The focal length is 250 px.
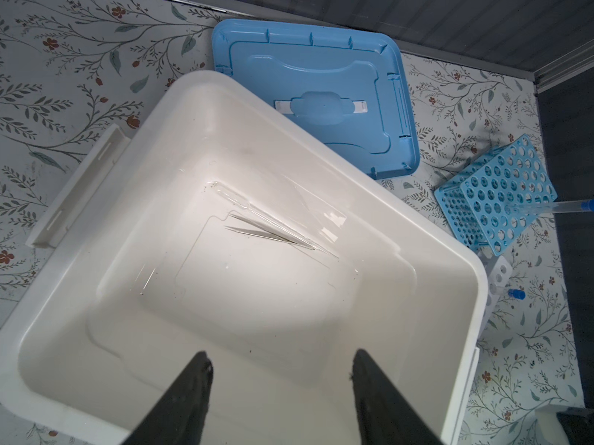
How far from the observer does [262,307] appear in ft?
1.142

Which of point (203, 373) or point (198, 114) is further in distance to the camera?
point (198, 114)

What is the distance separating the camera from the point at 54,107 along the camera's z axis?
28.7cm

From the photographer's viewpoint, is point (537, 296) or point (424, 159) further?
point (537, 296)

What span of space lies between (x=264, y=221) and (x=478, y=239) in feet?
1.233

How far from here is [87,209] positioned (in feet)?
0.485

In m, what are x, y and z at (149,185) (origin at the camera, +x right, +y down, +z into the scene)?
(-0.118, -0.027, 0.191)

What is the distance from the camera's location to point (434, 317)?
0.275 metres

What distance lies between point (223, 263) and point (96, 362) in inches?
6.73

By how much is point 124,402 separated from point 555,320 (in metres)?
0.755

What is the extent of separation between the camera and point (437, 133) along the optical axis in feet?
1.637

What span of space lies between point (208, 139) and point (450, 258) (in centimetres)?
26.5

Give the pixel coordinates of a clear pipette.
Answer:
[232,197]

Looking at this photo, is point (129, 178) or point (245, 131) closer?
point (129, 178)

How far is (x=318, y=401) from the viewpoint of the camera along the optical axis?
0.350m

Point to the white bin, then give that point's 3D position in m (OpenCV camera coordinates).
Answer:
(108, 215), at (-0.123, -0.004, 0.156)

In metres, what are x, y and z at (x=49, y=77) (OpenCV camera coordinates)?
(-0.307, -0.168, 0.288)

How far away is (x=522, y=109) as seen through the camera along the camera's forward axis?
593 millimetres

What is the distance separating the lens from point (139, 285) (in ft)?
0.978
